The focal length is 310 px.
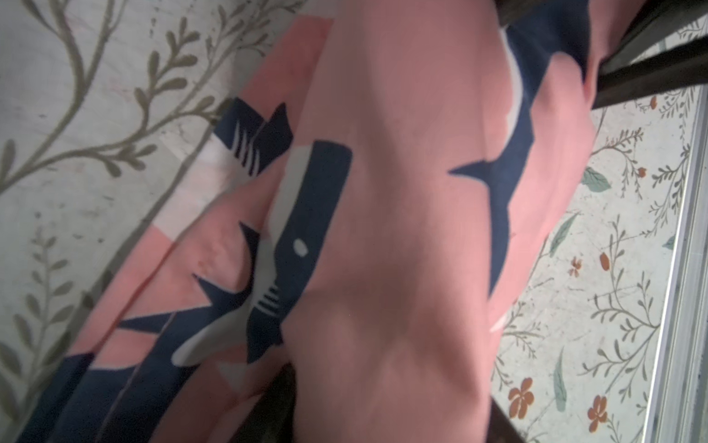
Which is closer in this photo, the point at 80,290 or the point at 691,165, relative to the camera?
the point at 80,290

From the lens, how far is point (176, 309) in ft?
0.308

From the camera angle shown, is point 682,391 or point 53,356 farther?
point 682,391

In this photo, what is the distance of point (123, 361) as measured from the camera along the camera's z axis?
0.091 metres

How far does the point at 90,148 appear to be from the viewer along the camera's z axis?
8.8 centimetres

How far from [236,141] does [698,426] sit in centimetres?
34.1

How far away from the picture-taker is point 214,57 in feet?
0.316

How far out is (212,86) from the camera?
9.6cm

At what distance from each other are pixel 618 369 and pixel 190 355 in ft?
0.733

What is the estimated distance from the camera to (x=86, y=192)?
8.8 centimetres

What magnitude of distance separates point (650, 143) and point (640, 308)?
9.6 centimetres

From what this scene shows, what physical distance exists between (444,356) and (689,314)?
10.27 inches

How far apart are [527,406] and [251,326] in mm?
139

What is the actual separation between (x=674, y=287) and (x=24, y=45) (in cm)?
33.1

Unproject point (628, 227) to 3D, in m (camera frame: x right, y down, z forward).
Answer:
(0.165, 0.003, 0.176)

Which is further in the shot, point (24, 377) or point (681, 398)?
point (681, 398)

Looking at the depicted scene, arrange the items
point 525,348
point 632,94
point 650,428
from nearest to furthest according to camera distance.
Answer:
point 632,94, point 525,348, point 650,428

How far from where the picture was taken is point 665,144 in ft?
0.612

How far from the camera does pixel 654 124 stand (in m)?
0.181

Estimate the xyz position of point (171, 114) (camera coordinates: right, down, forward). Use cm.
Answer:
(-5.4, -3.0, 9.3)

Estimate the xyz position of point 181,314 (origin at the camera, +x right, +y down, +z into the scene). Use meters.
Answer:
(-0.050, 0.025, 0.094)

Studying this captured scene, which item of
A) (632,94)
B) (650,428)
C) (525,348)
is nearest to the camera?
(632,94)

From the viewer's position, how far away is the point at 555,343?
157 millimetres
